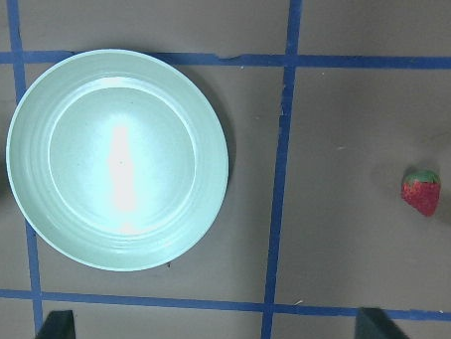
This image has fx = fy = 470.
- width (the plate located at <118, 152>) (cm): 20
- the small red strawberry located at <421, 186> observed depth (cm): 39
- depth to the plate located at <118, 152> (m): 0.42
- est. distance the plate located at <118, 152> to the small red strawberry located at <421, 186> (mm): 264
